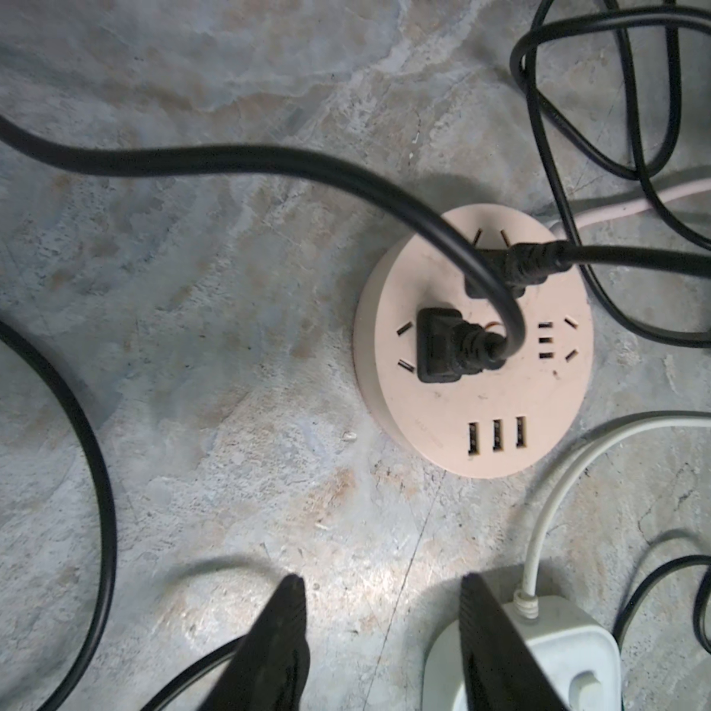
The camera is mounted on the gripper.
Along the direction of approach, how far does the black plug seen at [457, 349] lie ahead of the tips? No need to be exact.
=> 6 cm
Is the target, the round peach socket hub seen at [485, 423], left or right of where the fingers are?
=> Right
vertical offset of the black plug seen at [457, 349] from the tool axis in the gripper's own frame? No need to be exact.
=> Up: 3 cm
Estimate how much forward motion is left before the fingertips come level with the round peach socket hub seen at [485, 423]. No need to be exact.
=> 8 cm
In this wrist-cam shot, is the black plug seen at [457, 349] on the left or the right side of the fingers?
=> Right
